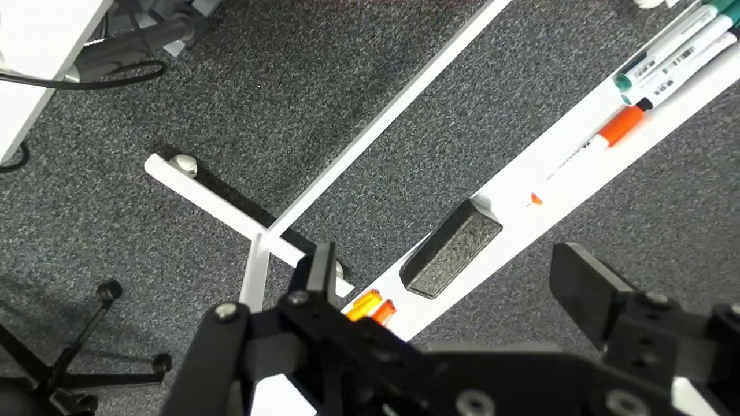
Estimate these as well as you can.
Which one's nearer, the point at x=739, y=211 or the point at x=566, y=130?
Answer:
point at x=566, y=130
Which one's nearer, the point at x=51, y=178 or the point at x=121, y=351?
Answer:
point at x=51, y=178
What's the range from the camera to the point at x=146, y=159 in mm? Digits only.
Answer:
1160
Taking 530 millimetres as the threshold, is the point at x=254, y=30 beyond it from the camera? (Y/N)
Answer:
Y
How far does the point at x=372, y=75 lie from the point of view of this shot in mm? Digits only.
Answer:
1129
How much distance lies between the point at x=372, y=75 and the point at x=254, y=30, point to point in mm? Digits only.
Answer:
334
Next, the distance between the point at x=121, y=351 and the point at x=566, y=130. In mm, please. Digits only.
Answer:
1684
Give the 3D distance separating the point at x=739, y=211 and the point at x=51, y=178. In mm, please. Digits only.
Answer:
2423
